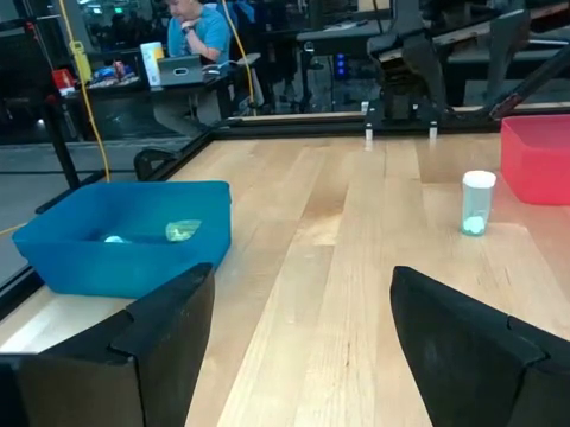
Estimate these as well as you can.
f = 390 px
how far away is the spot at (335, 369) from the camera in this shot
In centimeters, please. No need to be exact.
26cm
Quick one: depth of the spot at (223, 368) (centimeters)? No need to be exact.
27cm
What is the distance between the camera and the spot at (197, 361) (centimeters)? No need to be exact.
9cm
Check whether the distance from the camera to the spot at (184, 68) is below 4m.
yes
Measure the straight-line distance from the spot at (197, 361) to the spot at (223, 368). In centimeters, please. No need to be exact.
20cm
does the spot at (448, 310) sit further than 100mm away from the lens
no
